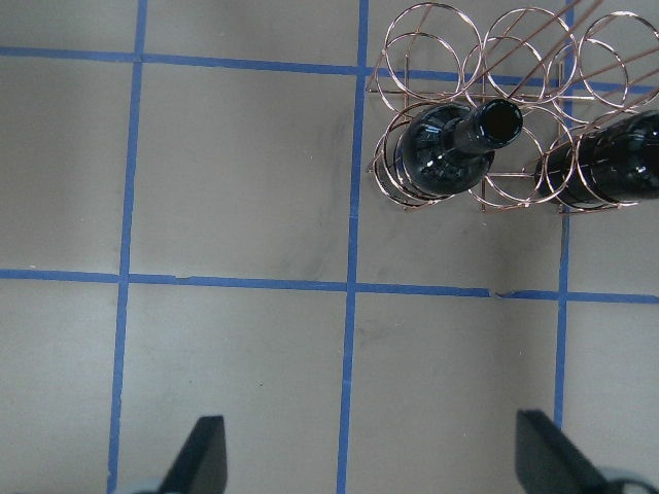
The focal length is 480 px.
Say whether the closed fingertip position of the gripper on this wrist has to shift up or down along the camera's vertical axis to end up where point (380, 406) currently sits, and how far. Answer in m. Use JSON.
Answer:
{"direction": "down", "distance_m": 0.117}

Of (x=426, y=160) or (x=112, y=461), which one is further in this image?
(x=112, y=461)

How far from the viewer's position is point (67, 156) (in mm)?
506

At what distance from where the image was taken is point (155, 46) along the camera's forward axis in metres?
0.513

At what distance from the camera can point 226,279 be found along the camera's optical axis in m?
0.513

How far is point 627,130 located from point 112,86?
0.497 m

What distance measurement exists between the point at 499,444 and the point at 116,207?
49.0 cm

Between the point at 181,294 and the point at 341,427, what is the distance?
22.4 cm

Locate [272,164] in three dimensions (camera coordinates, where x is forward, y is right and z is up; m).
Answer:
(0.517, -0.069, 0.087)

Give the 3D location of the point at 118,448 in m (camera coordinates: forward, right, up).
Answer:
(0.503, -0.230, -0.217)

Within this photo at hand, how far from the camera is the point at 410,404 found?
0.521 m

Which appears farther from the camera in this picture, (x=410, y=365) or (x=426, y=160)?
(x=410, y=365)

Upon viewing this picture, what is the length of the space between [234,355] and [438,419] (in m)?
0.233

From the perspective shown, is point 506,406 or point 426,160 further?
point 506,406

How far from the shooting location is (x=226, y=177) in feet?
1.688

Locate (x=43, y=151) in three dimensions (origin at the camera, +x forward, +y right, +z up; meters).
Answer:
(0.505, -0.310, 0.098)

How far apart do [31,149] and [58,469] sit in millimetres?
341

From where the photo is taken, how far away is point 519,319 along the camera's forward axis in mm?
529

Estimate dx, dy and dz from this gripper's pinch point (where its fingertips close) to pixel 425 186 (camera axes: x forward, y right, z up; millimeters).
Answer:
(212, 60, 105)

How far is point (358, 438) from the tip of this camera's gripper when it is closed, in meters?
0.389

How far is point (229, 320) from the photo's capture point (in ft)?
1.679

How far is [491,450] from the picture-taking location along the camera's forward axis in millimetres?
524

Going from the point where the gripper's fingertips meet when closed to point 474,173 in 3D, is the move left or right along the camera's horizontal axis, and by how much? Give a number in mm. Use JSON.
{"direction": "right", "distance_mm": 92}

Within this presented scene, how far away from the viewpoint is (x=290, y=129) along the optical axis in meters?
0.519

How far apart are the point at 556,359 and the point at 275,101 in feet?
1.386
